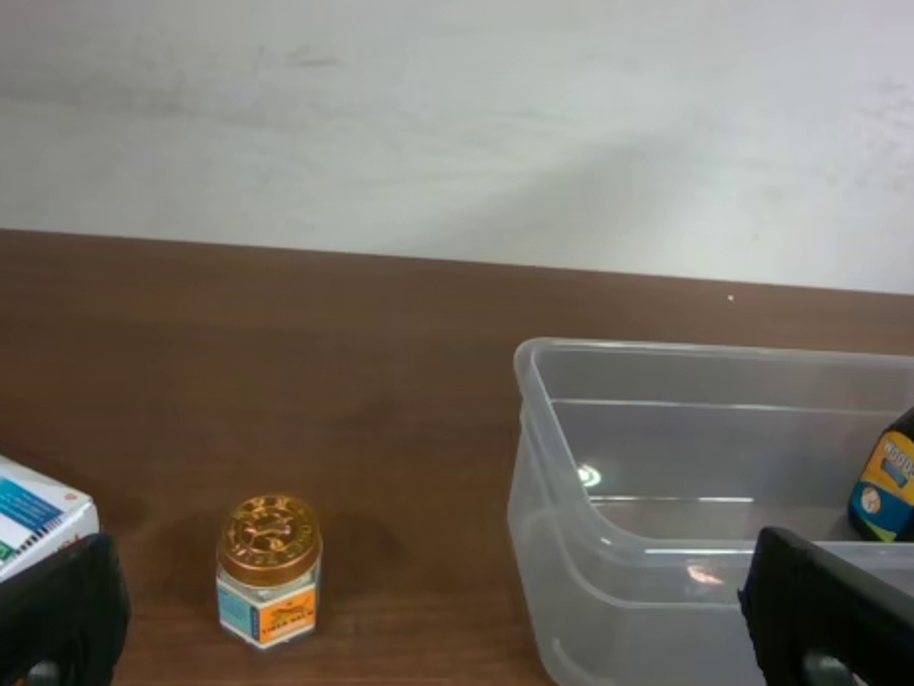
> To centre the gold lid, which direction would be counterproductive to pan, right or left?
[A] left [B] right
B
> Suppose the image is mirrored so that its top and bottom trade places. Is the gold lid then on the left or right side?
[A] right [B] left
B
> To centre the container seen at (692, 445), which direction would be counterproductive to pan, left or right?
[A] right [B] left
B
